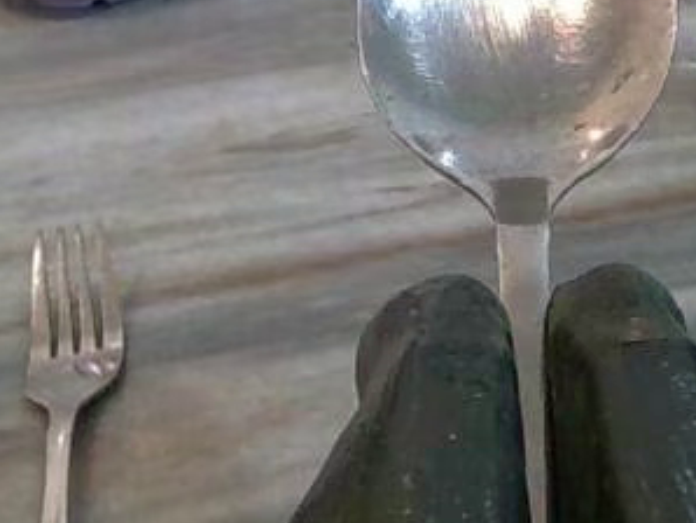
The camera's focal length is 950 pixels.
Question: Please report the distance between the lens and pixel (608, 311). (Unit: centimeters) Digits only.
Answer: 8.3

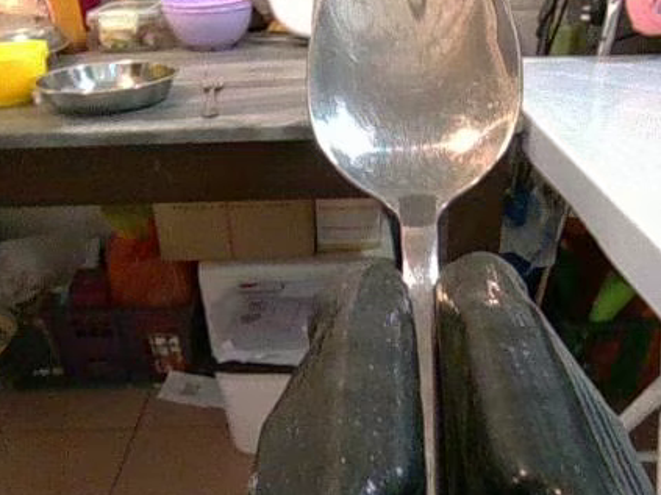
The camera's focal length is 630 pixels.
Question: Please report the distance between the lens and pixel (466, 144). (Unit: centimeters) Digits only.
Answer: 11.7

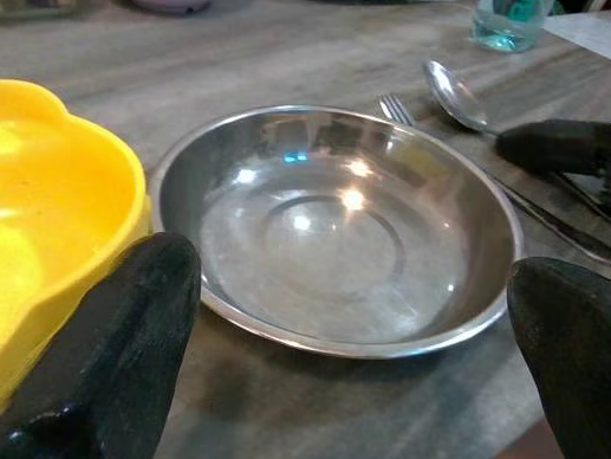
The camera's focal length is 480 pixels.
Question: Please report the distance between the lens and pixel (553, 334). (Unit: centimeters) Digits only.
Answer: 8.2

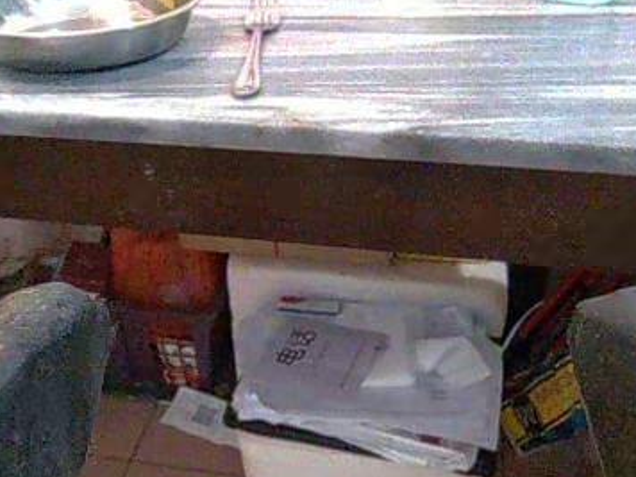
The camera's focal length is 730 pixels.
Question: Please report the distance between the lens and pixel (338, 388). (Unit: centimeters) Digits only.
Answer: 83.3

